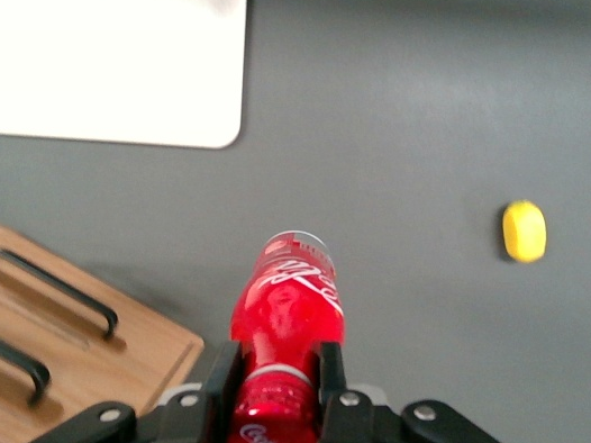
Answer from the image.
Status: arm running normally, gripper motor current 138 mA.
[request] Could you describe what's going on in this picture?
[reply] A black gripper is holding a red bottle with white lettering over a grey surface. A small yellow object lies off to the right, and a wooden piece with black handles is at the lower left. Part of a flat white item with a rounded corner shows at the upper left.
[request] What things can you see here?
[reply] I can see a red bottle, a black gripper, a small yellow object, a wooden piece with black handles and a flat white item.
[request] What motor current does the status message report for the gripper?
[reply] 138 mA
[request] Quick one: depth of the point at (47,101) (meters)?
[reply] 0.592m
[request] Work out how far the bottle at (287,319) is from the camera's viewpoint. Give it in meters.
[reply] 0.169m
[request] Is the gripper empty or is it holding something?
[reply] The gripper is holding something between its fingers.
